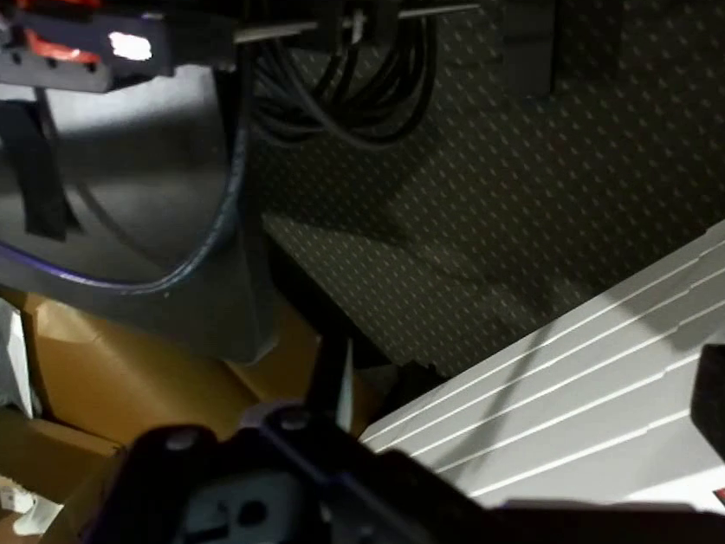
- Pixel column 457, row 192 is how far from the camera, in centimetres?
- 105.6 cm or so.
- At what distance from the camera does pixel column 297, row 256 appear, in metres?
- That's 1.318 m.
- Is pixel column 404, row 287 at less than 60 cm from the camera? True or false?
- false
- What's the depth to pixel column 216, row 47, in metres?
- Pixel column 216, row 47 sits about 0.225 m away.
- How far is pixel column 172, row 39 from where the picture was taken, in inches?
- The depth is 8.0 in.
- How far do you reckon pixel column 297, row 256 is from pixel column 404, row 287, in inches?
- Just about 9.8 in.
